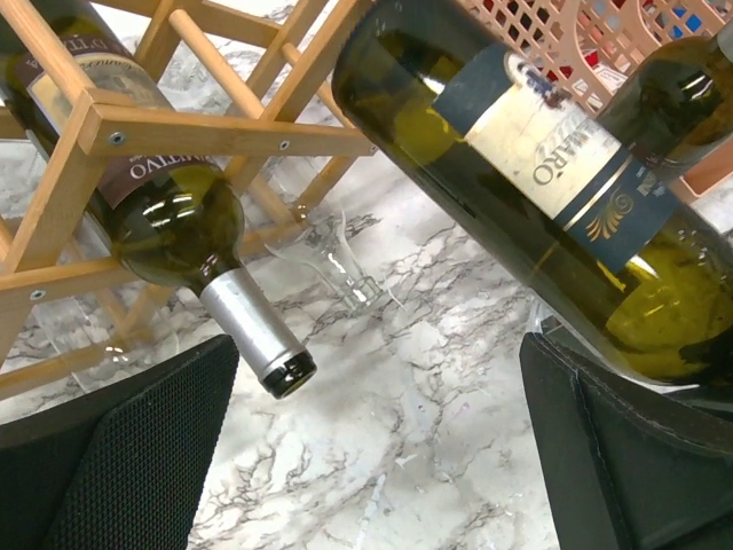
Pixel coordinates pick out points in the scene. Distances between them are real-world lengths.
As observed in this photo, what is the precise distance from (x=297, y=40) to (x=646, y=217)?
321mm

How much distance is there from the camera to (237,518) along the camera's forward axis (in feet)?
1.23

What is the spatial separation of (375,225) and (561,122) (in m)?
0.27

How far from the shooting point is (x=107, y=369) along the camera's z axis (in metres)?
0.39

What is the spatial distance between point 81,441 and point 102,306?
1.174 ft

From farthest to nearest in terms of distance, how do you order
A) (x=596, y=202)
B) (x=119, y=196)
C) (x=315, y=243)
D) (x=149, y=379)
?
(x=315, y=243) → (x=119, y=196) → (x=596, y=202) → (x=149, y=379)

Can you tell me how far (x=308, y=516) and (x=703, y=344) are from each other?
0.30m

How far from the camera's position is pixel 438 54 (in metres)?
0.21

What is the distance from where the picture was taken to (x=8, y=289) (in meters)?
0.24

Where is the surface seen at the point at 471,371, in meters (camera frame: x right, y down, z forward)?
(0.091, 0.083, 0.421)

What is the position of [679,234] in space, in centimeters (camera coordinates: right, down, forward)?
(12.5, -1.6, 18.8)

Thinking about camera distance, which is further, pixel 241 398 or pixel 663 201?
pixel 241 398

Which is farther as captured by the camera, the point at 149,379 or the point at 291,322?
the point at 291,322

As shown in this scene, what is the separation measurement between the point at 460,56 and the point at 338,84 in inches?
2.40

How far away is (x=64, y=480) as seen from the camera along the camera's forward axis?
74mm

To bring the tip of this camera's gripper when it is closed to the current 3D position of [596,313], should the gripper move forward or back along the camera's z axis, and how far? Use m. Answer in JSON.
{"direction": "forward", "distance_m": 0.052}

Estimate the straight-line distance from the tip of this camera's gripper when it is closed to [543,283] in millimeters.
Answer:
101

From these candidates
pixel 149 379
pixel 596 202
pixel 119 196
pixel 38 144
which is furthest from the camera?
pixel 38 144

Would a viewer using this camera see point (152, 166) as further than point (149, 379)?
Yes

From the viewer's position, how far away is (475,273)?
449 millimetres

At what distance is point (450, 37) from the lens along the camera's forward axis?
20.7 centimetres

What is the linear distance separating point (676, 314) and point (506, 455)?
0.827ft

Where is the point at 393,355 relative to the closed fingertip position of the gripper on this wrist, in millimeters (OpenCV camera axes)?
(20, 48, 272)

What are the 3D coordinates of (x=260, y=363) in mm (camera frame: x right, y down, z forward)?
(-53, 45, 253)

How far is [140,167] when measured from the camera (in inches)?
9.98

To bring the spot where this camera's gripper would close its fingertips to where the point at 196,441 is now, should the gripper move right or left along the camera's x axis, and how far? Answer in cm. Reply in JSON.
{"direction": "left", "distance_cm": 4.4}

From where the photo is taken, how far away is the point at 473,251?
0.46 metres
